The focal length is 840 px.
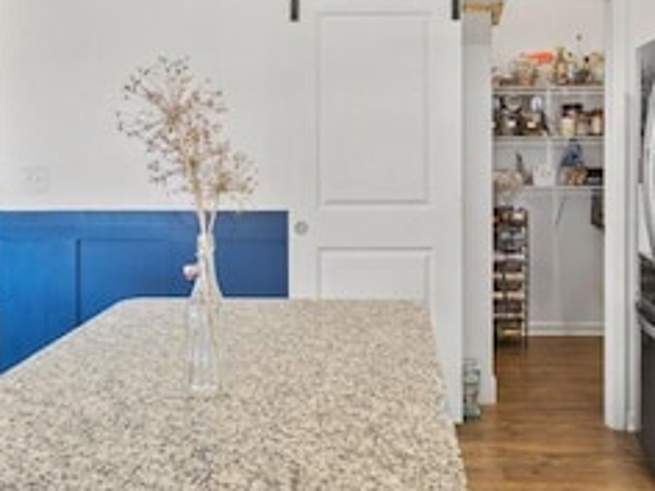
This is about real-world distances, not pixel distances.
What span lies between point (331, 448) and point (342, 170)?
2685mm

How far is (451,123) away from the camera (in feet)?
12.3

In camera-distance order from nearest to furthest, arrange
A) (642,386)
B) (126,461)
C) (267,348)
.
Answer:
(126,461)
(267,348)
(642,386)

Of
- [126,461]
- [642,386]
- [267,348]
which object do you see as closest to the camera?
[126,461]

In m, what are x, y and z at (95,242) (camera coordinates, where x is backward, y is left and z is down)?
(-3.93, 1.05, -0.03)

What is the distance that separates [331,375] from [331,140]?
2329mm

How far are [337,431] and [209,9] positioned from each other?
2.89 metres

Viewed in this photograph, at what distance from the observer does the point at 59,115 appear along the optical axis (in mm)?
3880

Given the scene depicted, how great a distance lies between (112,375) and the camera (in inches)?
63.9

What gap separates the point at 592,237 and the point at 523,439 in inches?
89.7

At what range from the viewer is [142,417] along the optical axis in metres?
1.38

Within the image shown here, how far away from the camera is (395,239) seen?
3.85m

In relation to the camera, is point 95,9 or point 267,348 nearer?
point 267,348

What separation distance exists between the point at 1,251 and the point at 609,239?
278cm

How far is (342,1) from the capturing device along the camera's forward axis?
147 inches

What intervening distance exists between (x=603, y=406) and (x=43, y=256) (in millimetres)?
2730

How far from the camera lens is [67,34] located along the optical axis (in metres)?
3.84

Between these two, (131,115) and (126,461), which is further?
(131,115)

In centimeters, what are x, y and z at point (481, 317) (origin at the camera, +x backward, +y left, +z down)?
(-415, -76, 34)

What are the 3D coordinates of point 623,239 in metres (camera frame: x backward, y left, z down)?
(-3.74, -1.33, -0.03)

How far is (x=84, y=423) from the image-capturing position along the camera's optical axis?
1352 millimetres

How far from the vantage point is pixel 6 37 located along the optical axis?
384cm

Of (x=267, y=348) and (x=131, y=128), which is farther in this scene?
(x=131, y=128)
